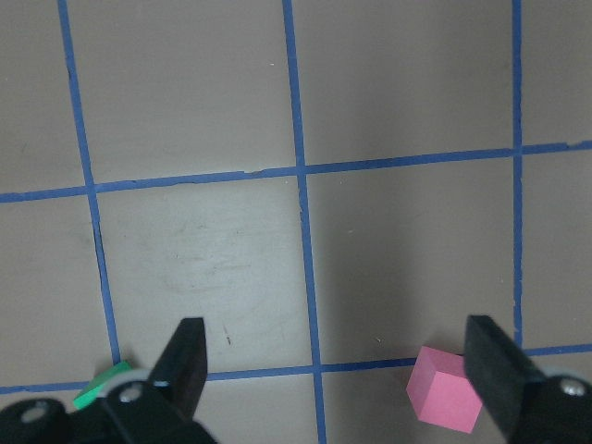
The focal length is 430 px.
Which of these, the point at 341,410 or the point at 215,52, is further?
the point at 341,410

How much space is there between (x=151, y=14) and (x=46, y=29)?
0.11 metres

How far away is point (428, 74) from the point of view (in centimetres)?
46.4

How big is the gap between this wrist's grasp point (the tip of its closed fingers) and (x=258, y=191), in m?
0.34

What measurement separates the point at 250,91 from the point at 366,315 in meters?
0.29

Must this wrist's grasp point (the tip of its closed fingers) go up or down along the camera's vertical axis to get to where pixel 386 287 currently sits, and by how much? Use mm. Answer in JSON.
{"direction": "down", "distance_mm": 39}

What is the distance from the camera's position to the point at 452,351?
0.51m

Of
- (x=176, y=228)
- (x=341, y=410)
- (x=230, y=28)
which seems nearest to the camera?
(x=230, y=28)

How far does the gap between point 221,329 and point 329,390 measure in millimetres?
150

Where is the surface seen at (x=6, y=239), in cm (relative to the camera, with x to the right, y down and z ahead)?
(-34.2, 2.2, 49.7)

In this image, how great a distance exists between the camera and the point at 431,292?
1.645ft

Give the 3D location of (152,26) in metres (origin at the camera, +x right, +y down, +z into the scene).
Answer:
(-0.161, -0.207, 0.460)

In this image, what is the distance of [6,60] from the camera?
0.47 meters

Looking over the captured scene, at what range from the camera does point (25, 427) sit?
8.7cm

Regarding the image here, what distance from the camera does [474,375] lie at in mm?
136

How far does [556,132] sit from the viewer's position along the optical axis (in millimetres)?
472

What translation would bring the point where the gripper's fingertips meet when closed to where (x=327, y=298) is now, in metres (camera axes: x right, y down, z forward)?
(0.017, 0.052, 0.345)

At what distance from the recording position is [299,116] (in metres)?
0.47

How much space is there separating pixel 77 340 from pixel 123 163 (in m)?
0.22

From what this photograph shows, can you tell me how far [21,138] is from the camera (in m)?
0.48

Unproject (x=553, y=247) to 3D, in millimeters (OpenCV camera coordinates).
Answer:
(285, 31, 491)

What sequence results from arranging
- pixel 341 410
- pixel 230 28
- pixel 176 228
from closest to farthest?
1. pixel 230 28
2. pixel 176 228
3. pixel 341 410

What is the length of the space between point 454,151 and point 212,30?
29.3 cm

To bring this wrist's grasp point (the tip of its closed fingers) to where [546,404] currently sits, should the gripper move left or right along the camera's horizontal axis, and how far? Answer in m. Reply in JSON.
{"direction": "right", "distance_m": 0.041}

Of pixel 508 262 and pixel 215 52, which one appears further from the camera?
pixel 508 262

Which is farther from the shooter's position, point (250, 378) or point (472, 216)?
point (250, 378)

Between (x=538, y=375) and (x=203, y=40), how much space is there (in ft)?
1.49
